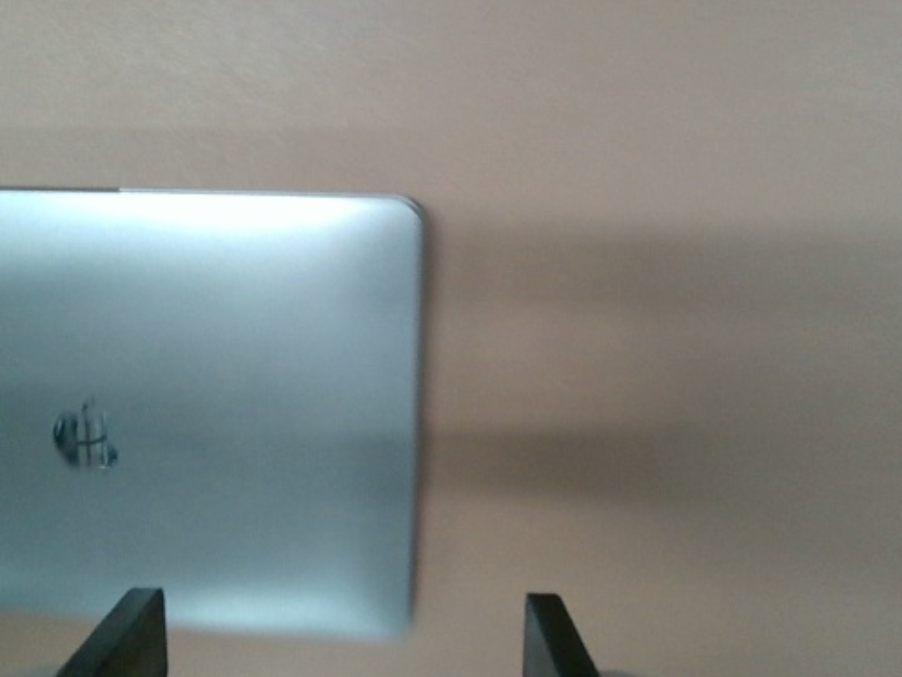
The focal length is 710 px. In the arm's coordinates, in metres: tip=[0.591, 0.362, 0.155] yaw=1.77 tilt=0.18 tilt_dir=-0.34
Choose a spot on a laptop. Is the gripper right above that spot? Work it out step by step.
Laptop: pixel (88, 394)
Going straight down, the gripper lands at: (400, 404)
Gap right in the picture ≈ -0.142 m
Gap up in the picture ≈ 0.002 m
Picture right, in the arm's axes = (cos(yaw), sin(yaw)) = (cos(1.77), sin(1.77)) = (-0.198, 0.980)
Picture up, in the arm's axes = (-sin(yaw), cos(yaw)) = (-0.980, -0.198)
Move = gap right * picture right + gap up * picture up = -0.142 * (-0.198, 0.980) + 0.002 * (-0.980, -0.198) = (0.026, -0.140) m
Target = tip + move = (0.591, 0.362) + (0.026, -0.140) = (0.617, 0.222) m
Length of the move = sqrt(0.026^2 + (-0.140)^2) = 0.142 m
Lined up (within 0.02 m)? 0.142 >= 0.02, so no
